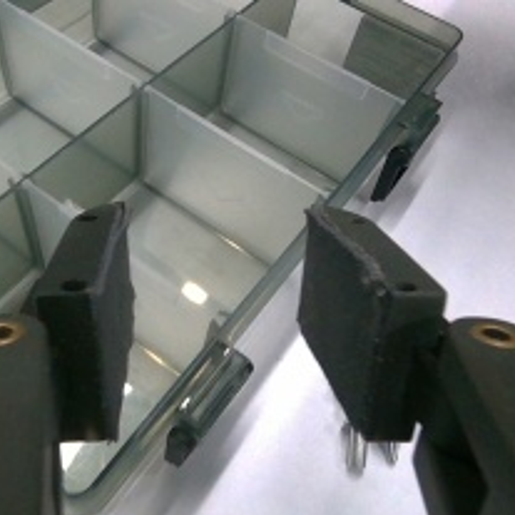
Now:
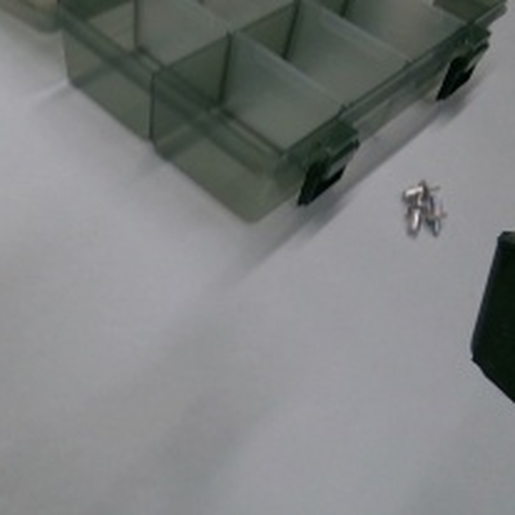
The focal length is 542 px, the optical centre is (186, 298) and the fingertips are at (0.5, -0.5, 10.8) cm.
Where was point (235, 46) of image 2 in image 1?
[27, 203]
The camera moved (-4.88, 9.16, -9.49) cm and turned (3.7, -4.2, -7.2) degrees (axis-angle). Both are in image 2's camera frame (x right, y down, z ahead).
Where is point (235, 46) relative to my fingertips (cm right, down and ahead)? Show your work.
Match in image 1: (27, 203)
Lens distortion: small
Without the rotation = (27, 203) rotated by (-3.7, 4.2, 7.2) degrees = (81, 224)
Parallax in y = 224 - 46 = 178 px
Pixels from centre = 224 - 298 = -74 px
Depth = (focal length * move down - pixels from centre * move ahead) / parallax = (542 * 9.16 - (-74) * (-9.49)) / 178 = (4964.72 - 702.26) / 178 = 4262.46 / 178 = 23.9 cm
Right of the camera = (x - centre x) * depth / focal length = (235 - 186) * 23.9 / 542 = 2.2 cm
Down from the camera = (y - centre y) * depth / focal length = (46 - 298) * 23.9 / 542 = -11.1 cm
From the fingertips = (right, down, depth) - fingertips = (2.2, -11.1, 23.9) - (0.5, -0.5, 10.8) = (1.7, -10.6, 13.1) cm
Would closing now pinch that exact spot? no
